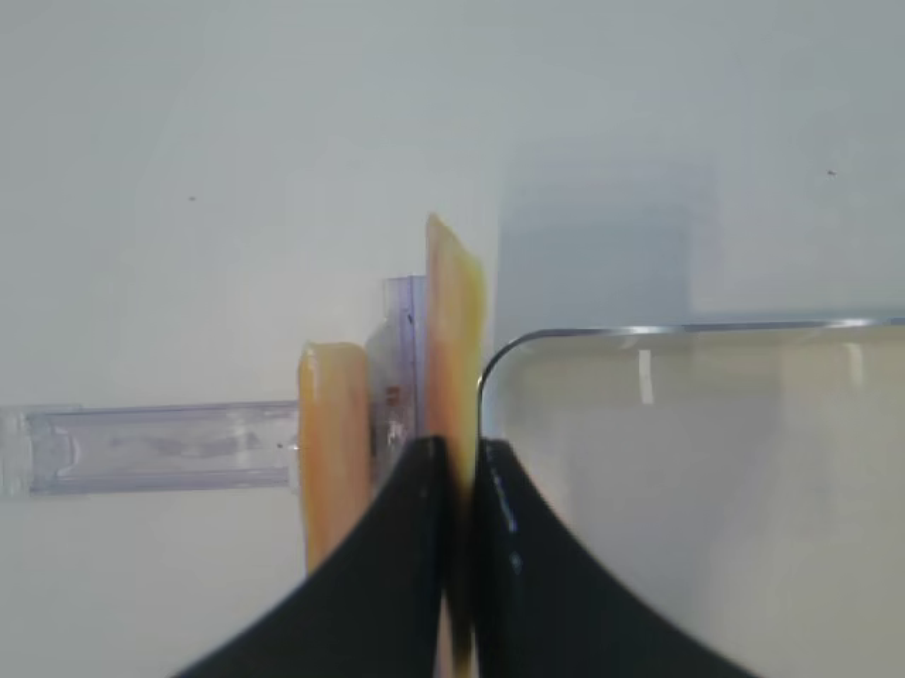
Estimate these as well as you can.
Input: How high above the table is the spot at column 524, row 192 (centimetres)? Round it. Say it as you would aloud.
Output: zero centimetres
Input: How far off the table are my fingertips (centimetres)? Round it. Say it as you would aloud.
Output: sixteen centimetres
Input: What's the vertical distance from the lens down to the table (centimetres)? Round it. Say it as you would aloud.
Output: twenty-eight centimetres
